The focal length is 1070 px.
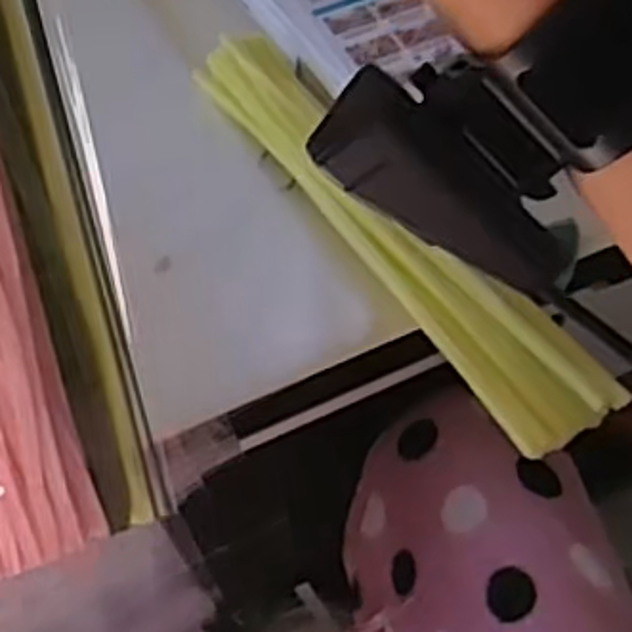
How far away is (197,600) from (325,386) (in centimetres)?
12.7

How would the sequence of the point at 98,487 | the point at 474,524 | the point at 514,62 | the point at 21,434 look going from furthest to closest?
the point at 474,524, the point at 98,487, the point at 21,434, the point at 514,62

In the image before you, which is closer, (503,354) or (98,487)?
(98,487)

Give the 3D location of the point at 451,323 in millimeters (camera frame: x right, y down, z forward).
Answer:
(66, 3, 531)

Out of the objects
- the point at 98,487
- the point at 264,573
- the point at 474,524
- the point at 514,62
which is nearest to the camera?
the point at 514,62

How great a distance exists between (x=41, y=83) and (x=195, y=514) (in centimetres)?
56.6

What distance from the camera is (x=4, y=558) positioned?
0.43m

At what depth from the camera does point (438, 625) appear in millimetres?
575

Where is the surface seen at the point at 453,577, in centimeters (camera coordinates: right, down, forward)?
(7.1, 13.7, 57.3)

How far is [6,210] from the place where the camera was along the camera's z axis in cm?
31.7

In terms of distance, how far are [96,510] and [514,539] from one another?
0.24 m

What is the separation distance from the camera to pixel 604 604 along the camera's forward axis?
0.57 metres

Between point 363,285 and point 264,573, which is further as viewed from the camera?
point 264,573

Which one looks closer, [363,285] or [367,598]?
[363,285]

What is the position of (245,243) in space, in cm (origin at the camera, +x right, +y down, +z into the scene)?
(-4.0, -4.1, 59.7)

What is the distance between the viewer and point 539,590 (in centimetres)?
56.0

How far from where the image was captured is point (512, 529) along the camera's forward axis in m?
0.58

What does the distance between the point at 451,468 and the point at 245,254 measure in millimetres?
165

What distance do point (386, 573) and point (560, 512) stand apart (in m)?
0.10

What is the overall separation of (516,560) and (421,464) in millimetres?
77

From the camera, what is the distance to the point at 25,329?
0.35m

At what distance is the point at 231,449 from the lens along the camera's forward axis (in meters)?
0.52

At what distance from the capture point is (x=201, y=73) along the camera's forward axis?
24.93 inches
